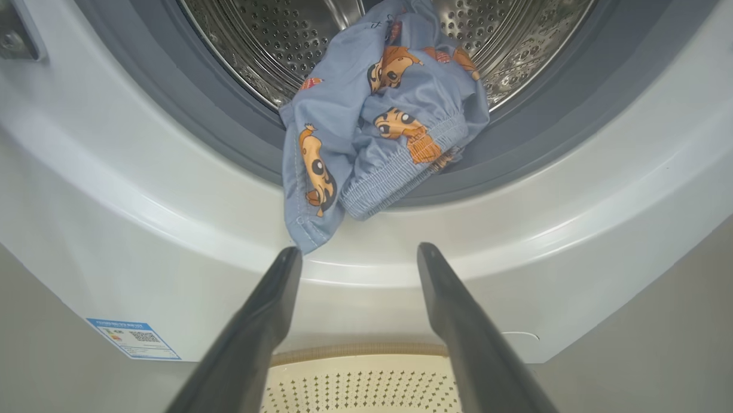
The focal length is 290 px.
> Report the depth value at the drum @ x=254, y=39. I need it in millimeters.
452 millimeters or so.
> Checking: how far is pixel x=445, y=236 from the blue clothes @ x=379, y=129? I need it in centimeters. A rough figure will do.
Somewhere around 11 centimeters.
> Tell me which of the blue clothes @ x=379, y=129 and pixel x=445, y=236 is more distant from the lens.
It's pixel x=445, y=236.
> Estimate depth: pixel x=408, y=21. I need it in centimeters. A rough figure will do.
It's about 23 centimeters away.
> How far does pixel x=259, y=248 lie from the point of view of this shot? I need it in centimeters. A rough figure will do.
It's roughly 24 centimeters from the lens.
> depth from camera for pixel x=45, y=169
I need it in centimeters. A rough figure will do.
Around 17 centimeters.
